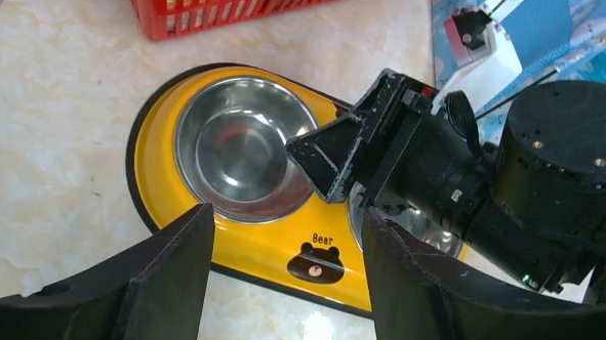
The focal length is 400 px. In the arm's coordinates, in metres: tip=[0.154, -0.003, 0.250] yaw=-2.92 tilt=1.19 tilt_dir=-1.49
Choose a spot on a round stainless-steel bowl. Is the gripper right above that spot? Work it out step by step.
Round stainless-steel bowl: at (235, 126)
Where the gripper would land: (202, 258)
Offset right in the picture ≈ 0.021 m
Offset up in the picture ≈ 0.126 m
Picture right, in the arm's axes = (cos(yaw), sin(yaw)) = (cos(-2.92), sin(-2.92)) = (-0.976, -0.220)
Picture up, in the arm's axes = (-sin(yaw), cos(yaw)) = (0.220, -0.976)
Move = offset right * picture right + offset up * picture up = 0.021 * (-0.976, -0.220) + 0.126 * (0.220, -0.976) = (0.007, -0.128) m
Target = tip + move = (0.154, -0.003) + (0.007, -0.128) = (0.161, -0.131) m
Distance to move = sqrt(0.007^2 + (-0.128)^2) = 0.128 m
Lined up (within 0.02 m)? 0.128 >= 0.02, so no
